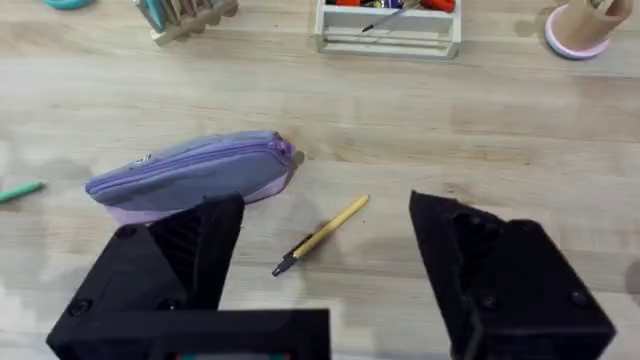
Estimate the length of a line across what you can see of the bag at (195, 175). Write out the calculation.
Actual span ≈ 21.9 cm
Opposite edges: (90, 196), (295, 156)
Span in pixels = √((295 − 90)² + (196 − 156)²) = 209 px
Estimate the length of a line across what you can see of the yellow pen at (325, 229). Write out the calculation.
Actual span ≈ 14.6 cm
Opposite edges: (272, 274), (366, 195)
Span in pixels = √((366 − 272)² + (274 − 195)²) = 123 px
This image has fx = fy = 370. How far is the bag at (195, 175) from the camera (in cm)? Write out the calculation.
Depth = focal length × actual span / span in pixels = 370 × 21.9 / 209 = 38.8 cm
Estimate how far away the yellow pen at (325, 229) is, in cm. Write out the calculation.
Depth = focal length × actual span / span in pixels = 370 × 14.6 / 123 = 43.9 cm
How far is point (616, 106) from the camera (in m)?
0.468
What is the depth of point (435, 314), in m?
0.417
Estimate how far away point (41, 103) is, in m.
0.499
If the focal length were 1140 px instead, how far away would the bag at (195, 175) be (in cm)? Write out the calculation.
Depth = focal length × actual span / span in pixels = 1140 × 21.9 / 209 = 119.5 cm
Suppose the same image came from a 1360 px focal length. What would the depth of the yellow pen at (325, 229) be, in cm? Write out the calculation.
Depth = focal length × actual span / span in pixels = 1360 × 14.6 / 123 = 161.4 cm
